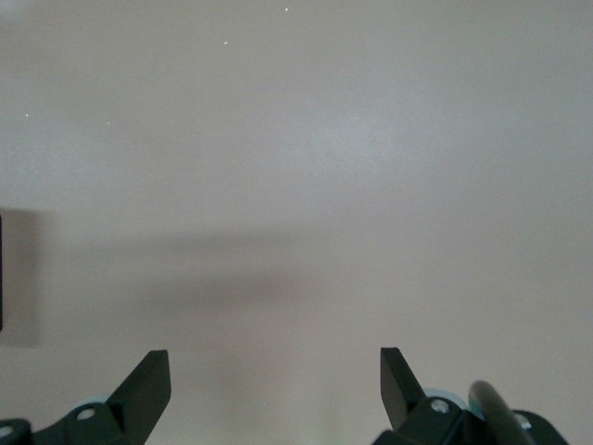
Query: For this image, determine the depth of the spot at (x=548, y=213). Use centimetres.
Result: Close to 61.6 centimeters.
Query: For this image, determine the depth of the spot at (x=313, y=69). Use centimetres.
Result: Close to 59.2 centimeters.
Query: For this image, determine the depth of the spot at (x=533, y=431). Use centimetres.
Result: Close to 9.1 centimeters.
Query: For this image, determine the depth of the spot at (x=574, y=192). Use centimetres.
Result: Close to 61.1 centimeters.
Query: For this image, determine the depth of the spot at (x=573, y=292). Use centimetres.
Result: Close to 63.1 centimeters.
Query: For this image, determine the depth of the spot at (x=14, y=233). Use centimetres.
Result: Close to 62.8 centimeters.
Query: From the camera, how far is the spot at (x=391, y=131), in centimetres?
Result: Roughly 60.2 centimeters.
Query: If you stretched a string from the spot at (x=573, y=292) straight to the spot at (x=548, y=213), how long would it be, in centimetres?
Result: Looks like 15.1 centimeters.
